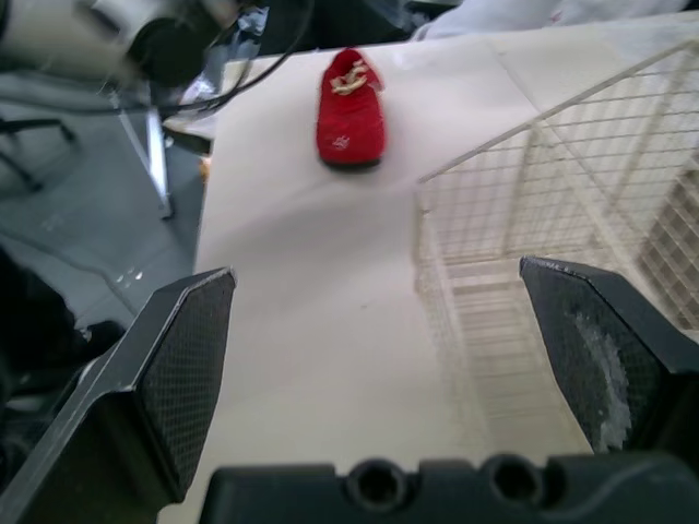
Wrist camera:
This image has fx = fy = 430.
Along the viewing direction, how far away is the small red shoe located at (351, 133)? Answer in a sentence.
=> The small red shoe located at (351, 133) appears at a camera distance of 42.5 cm.
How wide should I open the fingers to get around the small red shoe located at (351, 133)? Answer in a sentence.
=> A grasp on the small red shoe located at (351, 133) requires a jaw opening of about 6.5 cm.
